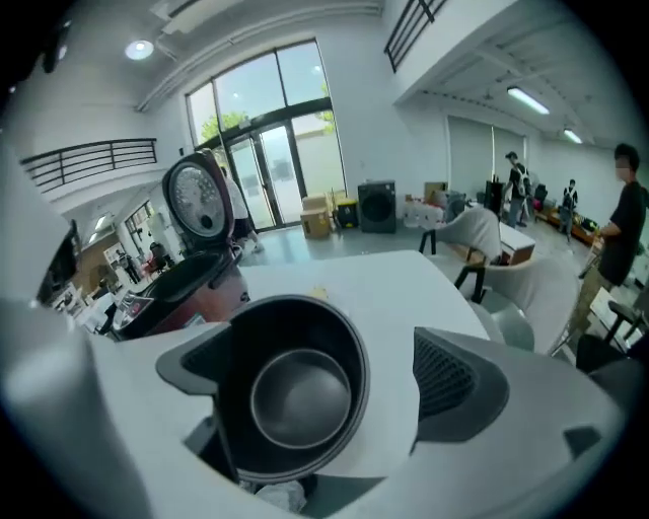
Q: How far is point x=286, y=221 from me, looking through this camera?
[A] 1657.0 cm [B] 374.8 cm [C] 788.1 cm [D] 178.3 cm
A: [B]
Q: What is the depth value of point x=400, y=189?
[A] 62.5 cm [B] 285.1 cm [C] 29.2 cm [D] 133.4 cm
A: [B]
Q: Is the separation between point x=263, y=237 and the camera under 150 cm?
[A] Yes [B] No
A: [B]
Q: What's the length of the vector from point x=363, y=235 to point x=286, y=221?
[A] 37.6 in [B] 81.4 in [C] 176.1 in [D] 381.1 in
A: [B]
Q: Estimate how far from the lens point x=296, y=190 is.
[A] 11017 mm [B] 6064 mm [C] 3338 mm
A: [C]
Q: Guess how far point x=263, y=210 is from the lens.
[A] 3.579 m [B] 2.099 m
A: [A]
